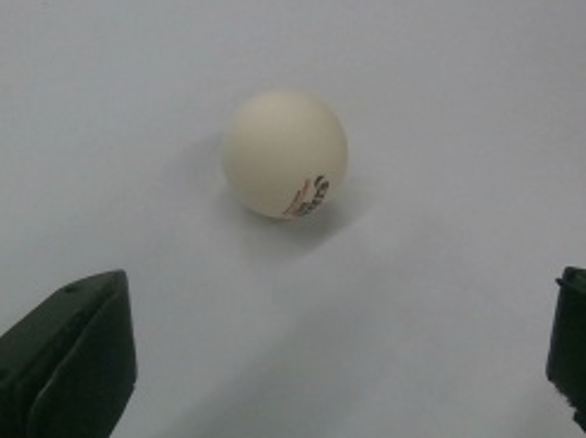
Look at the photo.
the white ball, width
Report lengths in cm.
=> 3.7
please estimate depth for the white ball
Report lengths in cm.
=> 14.9
